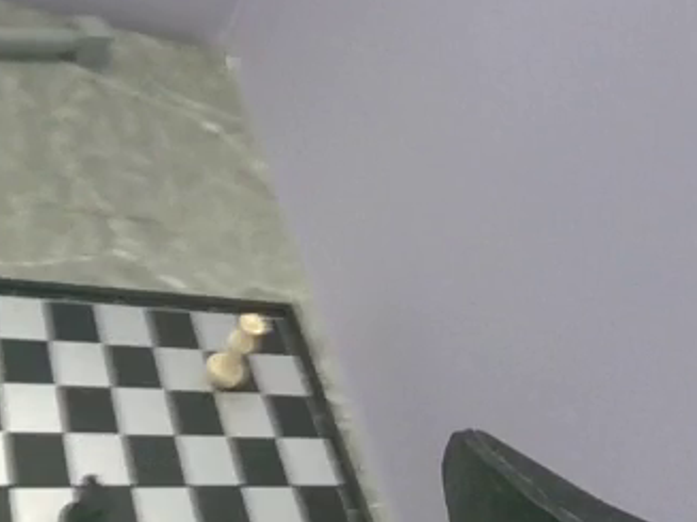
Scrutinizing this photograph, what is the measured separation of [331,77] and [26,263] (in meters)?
0.303

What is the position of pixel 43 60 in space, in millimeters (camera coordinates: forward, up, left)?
(807, 179, 271)

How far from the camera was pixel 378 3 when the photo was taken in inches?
29.50

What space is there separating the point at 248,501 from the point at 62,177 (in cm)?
31.1

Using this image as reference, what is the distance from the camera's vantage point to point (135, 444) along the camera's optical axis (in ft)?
1.767

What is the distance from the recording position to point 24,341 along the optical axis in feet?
1.808

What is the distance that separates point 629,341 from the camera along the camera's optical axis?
47.8 cm

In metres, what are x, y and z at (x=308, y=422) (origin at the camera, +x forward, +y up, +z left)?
(0.625, -0.110, 0.029)

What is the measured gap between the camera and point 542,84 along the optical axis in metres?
0.573

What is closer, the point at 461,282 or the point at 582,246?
the point at 582,246

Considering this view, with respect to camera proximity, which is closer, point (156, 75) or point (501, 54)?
point (501, 54)

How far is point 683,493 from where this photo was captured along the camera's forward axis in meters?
0.436

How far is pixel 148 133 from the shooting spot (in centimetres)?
80.7

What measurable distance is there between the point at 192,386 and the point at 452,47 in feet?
0.943

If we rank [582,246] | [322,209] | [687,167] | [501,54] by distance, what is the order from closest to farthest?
[687,167] < [582,246] < [501,54] < [322,209]

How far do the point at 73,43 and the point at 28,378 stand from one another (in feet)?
1.306

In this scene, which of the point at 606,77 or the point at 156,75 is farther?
the point at 156,75

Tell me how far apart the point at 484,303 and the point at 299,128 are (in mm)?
301

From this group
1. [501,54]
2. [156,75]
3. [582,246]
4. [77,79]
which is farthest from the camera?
[156,75]

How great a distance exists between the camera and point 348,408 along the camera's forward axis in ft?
2.203

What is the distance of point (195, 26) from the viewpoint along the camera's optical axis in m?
1.000

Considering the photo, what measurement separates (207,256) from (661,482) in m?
0.396

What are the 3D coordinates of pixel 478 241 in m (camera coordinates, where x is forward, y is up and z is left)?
(0.590, 0.011, -0.077)
